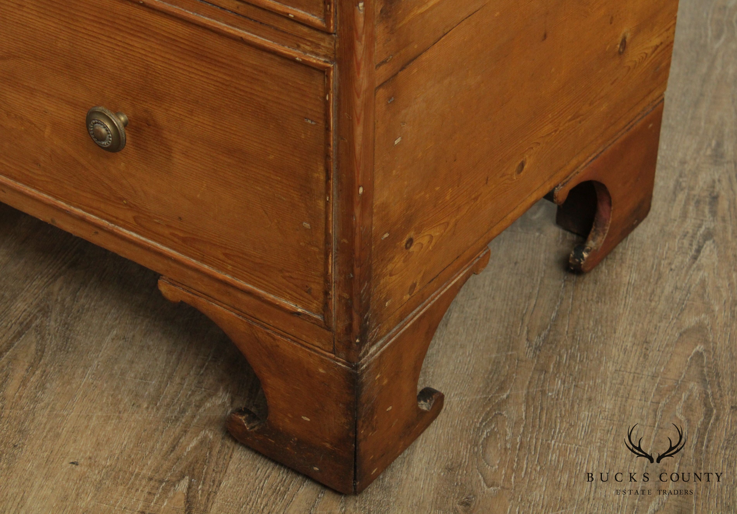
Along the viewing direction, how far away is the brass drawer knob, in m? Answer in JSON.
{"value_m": 1.23}
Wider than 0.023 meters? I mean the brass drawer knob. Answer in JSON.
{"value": true}
